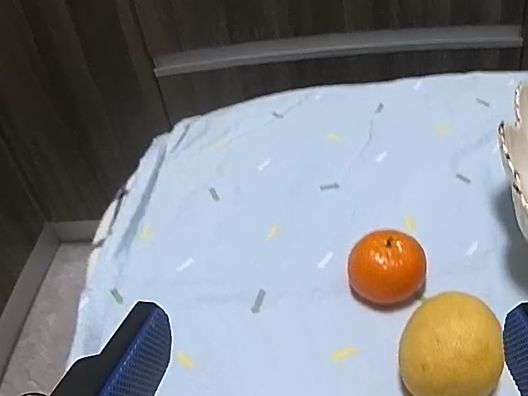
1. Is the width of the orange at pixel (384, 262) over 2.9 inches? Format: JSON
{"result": false}
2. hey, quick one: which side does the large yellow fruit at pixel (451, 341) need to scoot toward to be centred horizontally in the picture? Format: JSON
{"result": "left"}
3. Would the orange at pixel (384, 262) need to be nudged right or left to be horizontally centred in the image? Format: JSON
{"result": "left"}
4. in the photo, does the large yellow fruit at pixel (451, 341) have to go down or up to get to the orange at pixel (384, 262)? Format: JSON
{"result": "up"}
